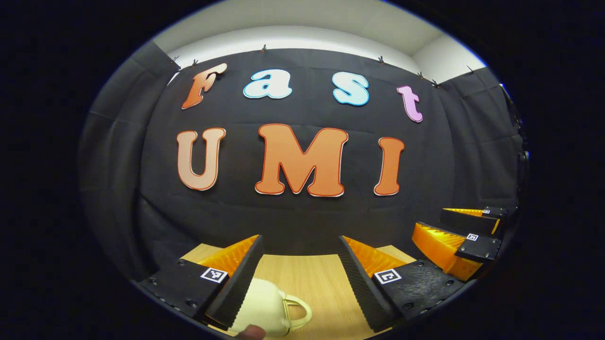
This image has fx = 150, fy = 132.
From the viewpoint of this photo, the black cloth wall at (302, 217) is 612 mm away.
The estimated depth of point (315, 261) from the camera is 603 mm.
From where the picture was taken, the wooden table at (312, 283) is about 423 mm away.
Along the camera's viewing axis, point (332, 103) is 574 mm out.
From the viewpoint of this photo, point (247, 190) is 582 mm away.
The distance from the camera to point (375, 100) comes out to 591 mm.
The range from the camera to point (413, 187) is 650 mm.
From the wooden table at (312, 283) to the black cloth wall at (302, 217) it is 332 mm.
